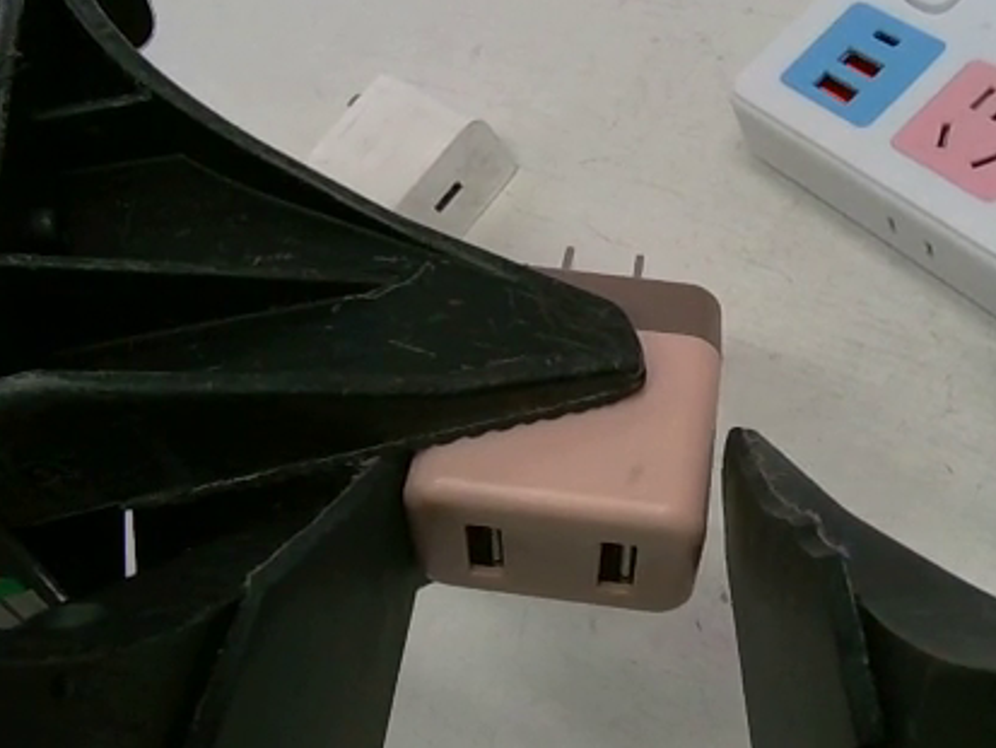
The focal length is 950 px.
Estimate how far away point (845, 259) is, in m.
0.273
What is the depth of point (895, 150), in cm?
24.6
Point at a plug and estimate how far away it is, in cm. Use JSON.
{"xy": [435, 165], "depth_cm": 31.5}
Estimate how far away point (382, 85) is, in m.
0.342
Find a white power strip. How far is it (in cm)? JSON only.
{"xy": [961, 102], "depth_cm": 24.5}
